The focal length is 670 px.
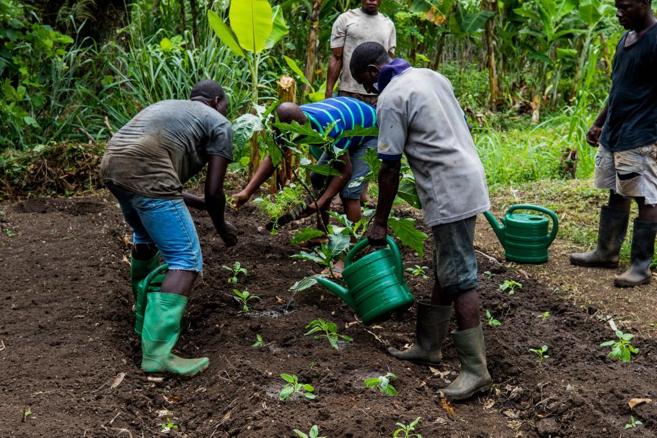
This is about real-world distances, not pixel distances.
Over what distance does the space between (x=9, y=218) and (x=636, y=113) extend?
5327mm

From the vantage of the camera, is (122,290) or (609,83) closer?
(122,290)

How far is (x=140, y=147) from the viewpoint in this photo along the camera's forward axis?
11.7 ft

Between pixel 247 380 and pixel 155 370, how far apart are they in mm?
537

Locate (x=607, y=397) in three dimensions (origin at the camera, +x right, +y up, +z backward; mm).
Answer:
(1328, -851, -3207)

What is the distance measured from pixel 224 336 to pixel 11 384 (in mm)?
1159

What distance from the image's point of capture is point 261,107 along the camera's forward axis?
4.38m

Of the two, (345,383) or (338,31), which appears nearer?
(345,383)

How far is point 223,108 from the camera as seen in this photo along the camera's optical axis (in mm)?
4070

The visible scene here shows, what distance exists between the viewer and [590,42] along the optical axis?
10.6m

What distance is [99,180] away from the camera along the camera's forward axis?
729cm

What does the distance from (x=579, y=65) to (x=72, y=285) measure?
334 inches

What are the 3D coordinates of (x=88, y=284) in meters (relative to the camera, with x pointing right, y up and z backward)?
(-1.64, -0.45, -4.62)

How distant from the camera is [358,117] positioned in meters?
4.68

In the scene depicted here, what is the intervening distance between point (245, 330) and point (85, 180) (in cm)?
396

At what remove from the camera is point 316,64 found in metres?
10.0

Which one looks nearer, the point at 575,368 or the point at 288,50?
the point at 575,368

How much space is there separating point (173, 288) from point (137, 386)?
1.73 ft

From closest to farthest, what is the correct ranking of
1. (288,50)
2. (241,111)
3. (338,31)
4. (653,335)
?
(653,335) < (338,31) < (241,111) < (288,50)

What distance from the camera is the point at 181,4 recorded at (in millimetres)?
8531

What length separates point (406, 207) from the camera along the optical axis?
6.56 metres

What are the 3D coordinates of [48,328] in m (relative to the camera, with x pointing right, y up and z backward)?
(-1.66, -0.65, -3.99)

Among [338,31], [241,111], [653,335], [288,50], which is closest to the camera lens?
[653,335]
